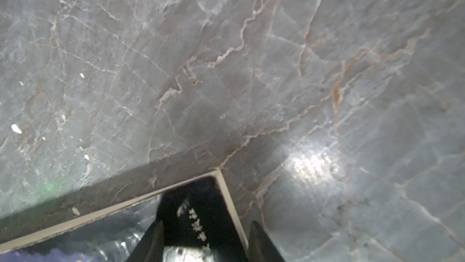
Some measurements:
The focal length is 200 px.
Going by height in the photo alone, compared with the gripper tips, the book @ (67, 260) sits lower.
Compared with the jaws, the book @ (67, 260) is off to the left.
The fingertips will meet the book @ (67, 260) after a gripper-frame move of 0.083 m left, 0.037 m down and 0.008 m forward.
